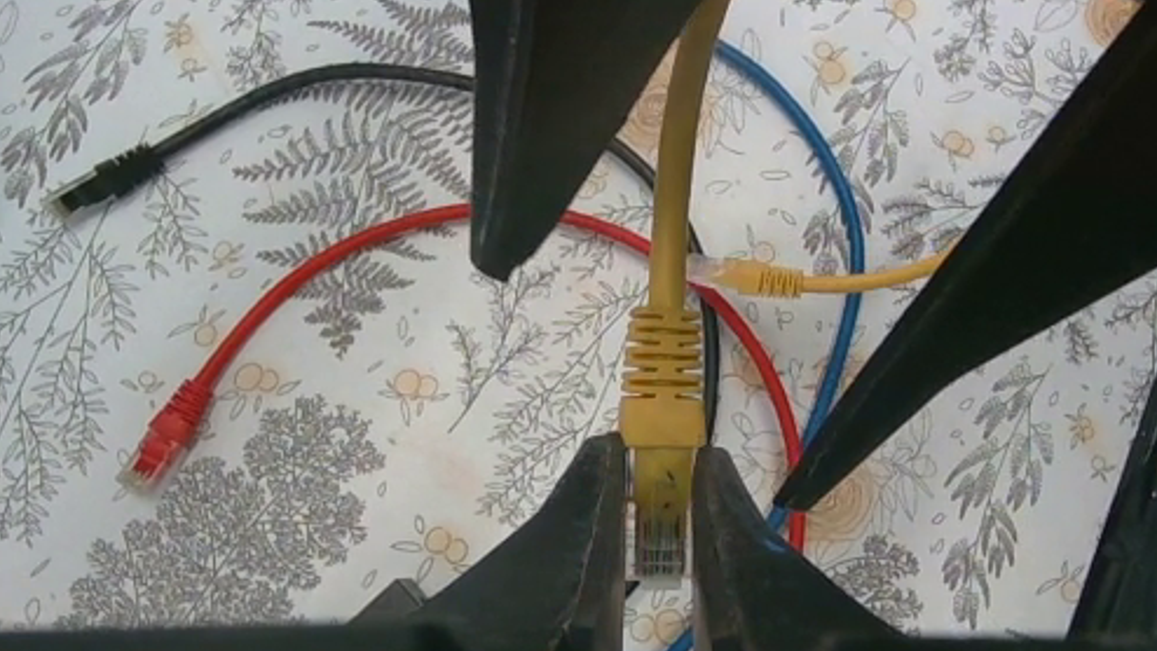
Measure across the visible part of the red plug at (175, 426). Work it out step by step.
True span ≈ 4.6 cm
Endpoints: (134, 488), (203, 385)
Span in the image = √((203 - 134)² + (488 - 385)²) = 124 px
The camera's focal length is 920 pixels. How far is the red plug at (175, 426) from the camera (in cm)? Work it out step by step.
Depth = focal length × true span / span in the image = 920 × 4.6 / 124 = 34.1 cm
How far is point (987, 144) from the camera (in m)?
0.396
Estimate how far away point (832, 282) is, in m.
0.360
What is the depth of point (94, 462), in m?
0.337
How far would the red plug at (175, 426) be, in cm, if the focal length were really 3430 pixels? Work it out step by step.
Depth = focal length × true span / span in the image = 3430 × 4.6 / 124 = 127.2 cm
